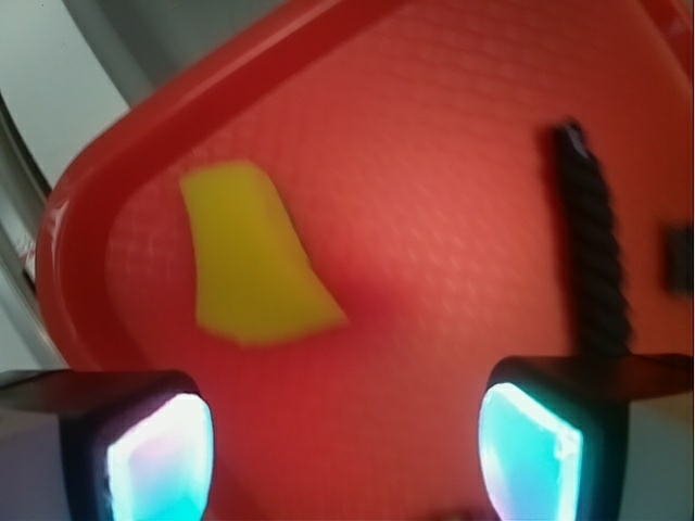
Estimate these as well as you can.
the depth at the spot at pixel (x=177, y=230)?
6.1 in
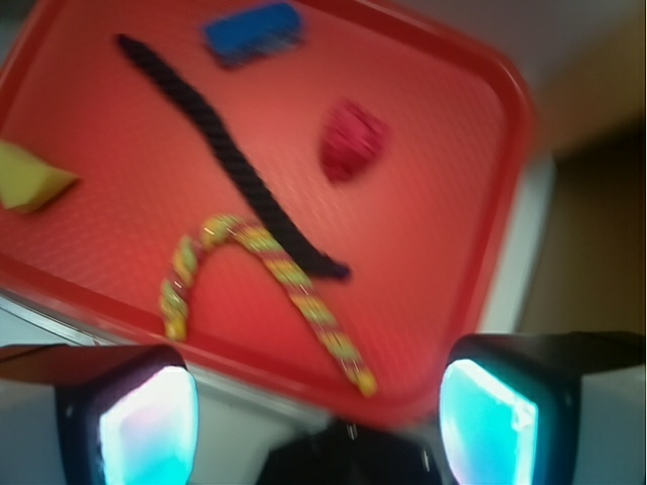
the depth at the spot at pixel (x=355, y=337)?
10.3 in
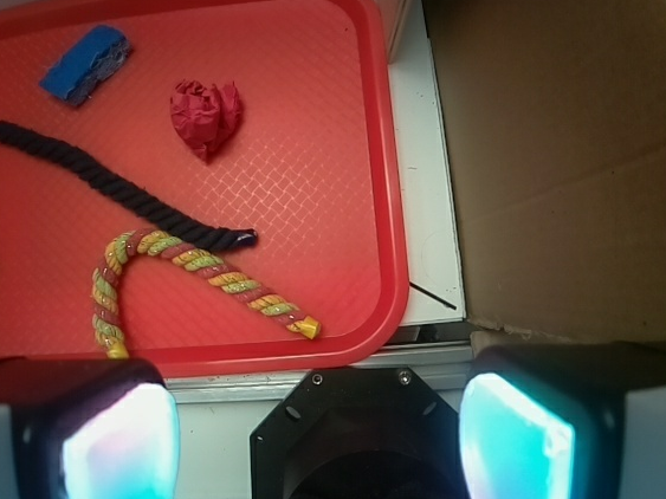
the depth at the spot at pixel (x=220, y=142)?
11.6 in
